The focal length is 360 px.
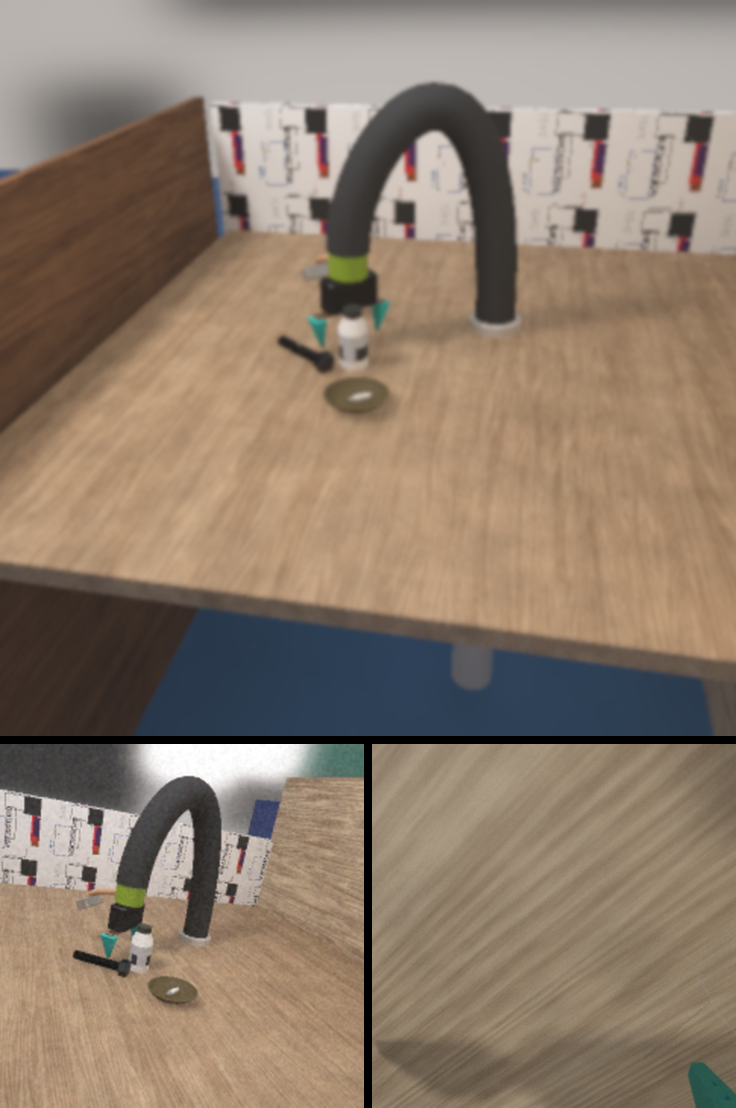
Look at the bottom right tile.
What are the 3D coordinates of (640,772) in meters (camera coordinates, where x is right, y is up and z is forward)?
(0.019, 0.033, 0.077)

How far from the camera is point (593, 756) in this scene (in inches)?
2.99

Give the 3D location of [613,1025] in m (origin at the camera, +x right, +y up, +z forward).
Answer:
(0.020, -0.033, 0.118)

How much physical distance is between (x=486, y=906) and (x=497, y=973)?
2.3 centimetres

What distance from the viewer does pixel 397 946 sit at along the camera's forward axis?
0.10 metres

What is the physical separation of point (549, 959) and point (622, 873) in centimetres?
3.3

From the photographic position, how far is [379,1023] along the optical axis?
0.12 m

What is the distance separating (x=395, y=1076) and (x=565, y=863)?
10.3 centimetres

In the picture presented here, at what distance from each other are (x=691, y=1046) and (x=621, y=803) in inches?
3.43

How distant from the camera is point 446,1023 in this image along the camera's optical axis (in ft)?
0.39

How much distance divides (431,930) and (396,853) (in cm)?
2.3

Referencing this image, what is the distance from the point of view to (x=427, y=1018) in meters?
0.12

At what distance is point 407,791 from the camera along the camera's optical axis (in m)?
0.08

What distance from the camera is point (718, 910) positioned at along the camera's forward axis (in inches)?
3.74

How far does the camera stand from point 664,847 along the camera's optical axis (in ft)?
0.28

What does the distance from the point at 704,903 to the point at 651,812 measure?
0.03 m

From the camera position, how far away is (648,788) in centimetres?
7.9

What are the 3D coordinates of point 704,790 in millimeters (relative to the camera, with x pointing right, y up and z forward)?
(33, 30, 79)
